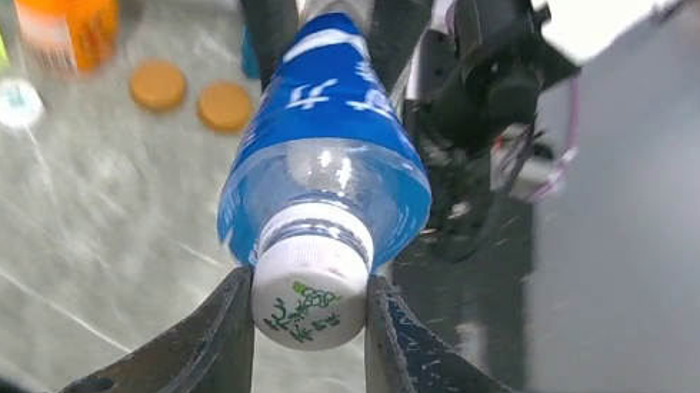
end effector proximity winner the blue label at pixel 326,93 vs the white cap at pixel 309,283 ... The white cap
